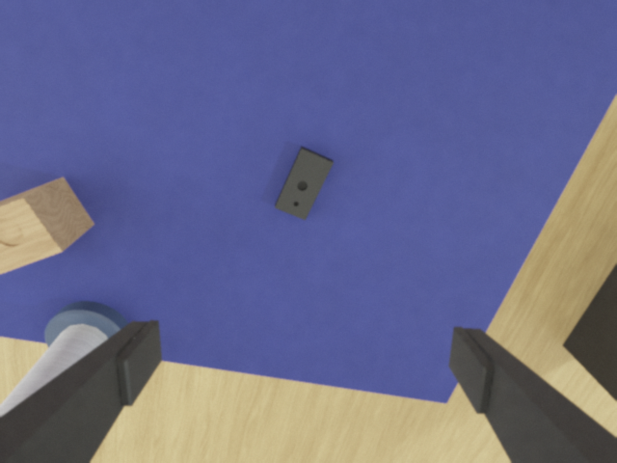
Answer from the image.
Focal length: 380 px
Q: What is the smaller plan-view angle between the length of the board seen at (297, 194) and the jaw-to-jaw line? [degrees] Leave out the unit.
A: 66
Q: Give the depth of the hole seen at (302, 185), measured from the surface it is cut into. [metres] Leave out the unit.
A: 0.006
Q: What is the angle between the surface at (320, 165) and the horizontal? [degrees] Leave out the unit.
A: 0
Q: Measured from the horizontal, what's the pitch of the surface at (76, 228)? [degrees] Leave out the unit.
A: 90
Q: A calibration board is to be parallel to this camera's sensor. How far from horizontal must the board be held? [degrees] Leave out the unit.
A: 25
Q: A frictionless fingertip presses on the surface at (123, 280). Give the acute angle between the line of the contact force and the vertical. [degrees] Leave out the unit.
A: 0
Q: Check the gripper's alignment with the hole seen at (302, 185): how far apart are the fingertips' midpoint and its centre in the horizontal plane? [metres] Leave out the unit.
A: 0.050
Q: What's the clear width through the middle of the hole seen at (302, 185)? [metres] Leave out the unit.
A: 0.010
